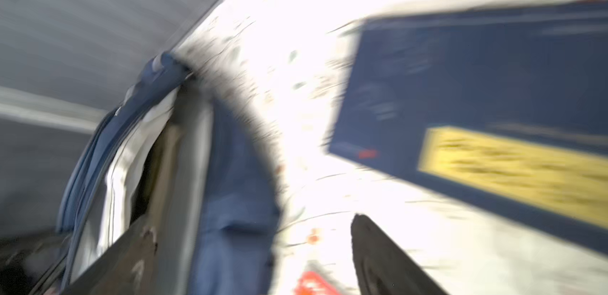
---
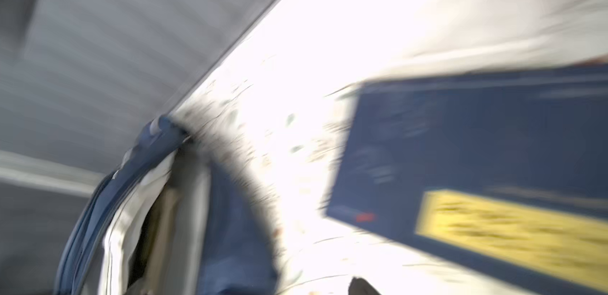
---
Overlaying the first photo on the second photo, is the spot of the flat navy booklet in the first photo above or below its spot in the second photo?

above

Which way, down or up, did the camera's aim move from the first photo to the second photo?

up

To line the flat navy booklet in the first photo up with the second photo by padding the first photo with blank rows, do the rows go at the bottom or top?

top

